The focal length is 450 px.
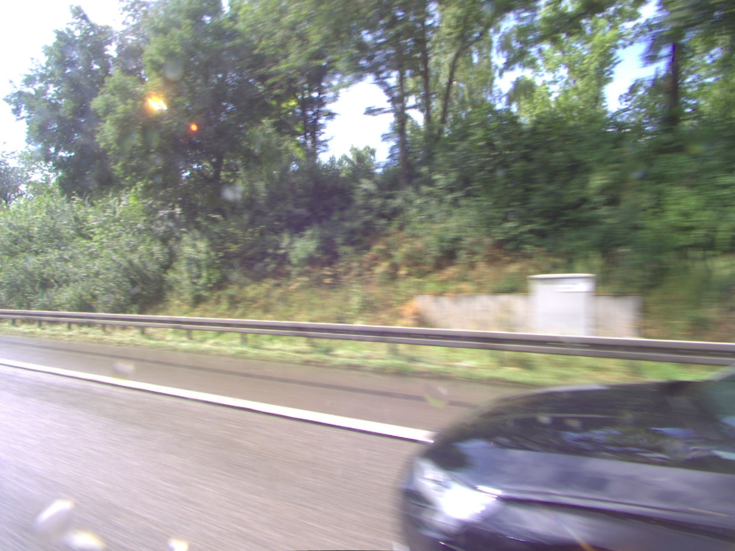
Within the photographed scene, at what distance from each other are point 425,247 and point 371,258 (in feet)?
6.39

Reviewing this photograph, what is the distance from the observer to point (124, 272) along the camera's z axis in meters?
17.3

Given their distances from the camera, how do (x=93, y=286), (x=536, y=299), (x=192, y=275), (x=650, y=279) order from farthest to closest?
1. (x=93, y=286)
2. (x=192, y=275)
3. (x=650, y=279)
4. (x=536, y=299)

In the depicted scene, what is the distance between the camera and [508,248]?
1300cm

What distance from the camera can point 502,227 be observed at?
504 inches

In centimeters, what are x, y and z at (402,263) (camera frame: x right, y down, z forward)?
(106, -34, 1390)

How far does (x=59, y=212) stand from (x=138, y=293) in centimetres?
878

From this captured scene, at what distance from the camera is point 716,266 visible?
991cm

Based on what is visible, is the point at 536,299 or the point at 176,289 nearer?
the point at 536,299

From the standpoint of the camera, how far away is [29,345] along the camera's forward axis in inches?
453

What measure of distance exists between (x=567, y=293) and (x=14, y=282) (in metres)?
23.9

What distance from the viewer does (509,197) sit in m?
14.6

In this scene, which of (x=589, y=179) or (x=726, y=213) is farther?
(x=589, y=179)

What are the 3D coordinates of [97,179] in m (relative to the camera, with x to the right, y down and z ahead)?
(-16.33, -5.56, 26.45)

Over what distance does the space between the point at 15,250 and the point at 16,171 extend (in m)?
22.2

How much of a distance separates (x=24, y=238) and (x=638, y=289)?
1057 inches

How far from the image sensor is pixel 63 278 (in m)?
19.9

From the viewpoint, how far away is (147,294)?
17246mm

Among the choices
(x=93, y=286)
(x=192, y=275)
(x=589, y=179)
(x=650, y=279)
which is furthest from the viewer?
(x=93, y=286)

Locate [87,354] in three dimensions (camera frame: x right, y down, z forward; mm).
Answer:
(-6455, 1744, 9996)

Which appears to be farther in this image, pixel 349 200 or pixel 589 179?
pixel 349 200

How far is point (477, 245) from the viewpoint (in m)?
12.5

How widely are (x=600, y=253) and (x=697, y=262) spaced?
1.84 m
